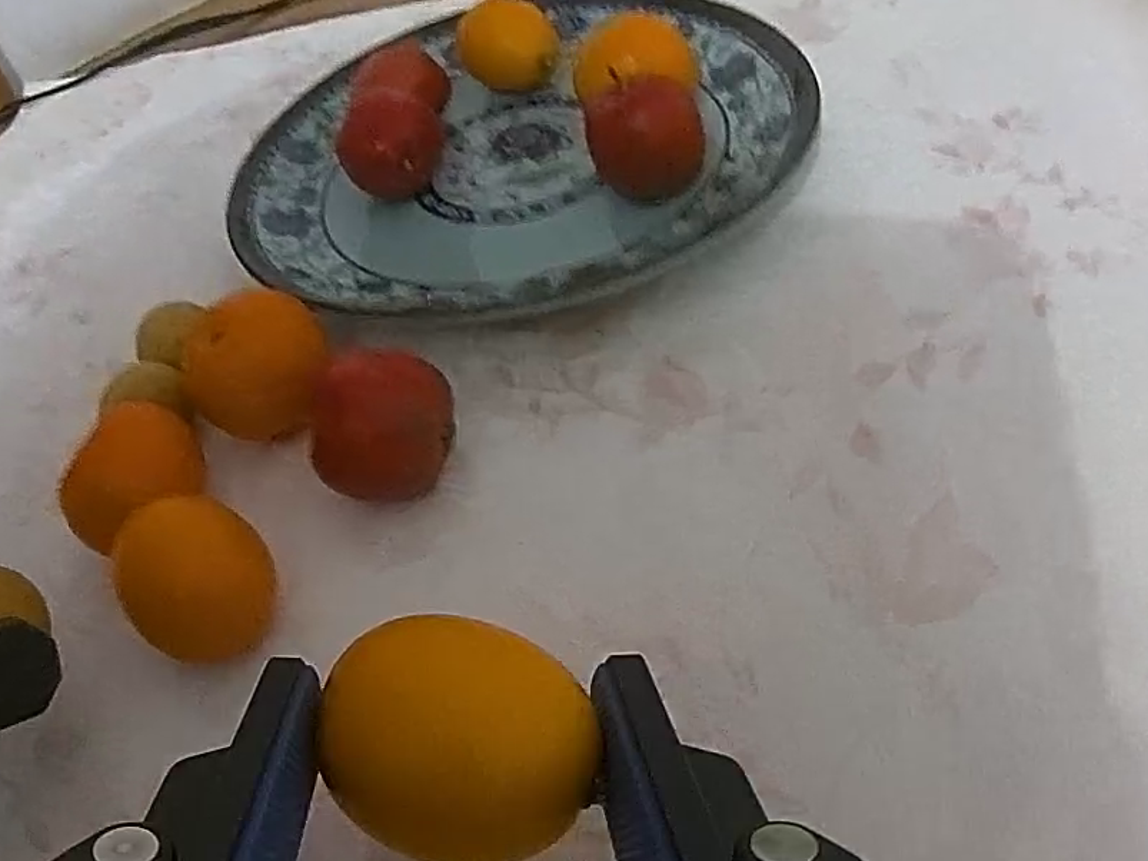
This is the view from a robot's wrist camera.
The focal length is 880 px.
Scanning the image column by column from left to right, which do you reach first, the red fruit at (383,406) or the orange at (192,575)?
the orange
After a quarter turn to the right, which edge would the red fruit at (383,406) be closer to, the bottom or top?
top
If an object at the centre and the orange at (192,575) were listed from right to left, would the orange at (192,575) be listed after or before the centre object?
after
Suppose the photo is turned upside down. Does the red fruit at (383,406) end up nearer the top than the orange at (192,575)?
no
